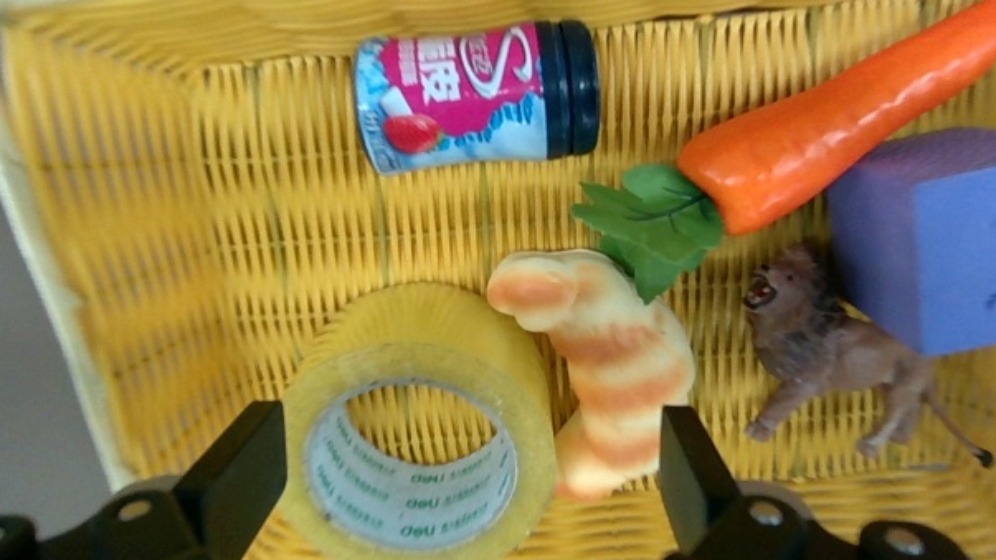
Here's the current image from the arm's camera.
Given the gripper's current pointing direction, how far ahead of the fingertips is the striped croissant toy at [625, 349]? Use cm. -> 8
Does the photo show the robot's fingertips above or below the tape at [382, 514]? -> above
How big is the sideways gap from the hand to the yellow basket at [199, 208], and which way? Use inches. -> 5 left
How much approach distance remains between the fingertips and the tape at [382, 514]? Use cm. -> 10
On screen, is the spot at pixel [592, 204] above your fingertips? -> yes
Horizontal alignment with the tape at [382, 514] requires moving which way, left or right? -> left
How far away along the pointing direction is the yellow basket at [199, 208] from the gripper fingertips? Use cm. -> 11
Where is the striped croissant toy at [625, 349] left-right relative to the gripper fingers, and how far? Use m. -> 0.05 right
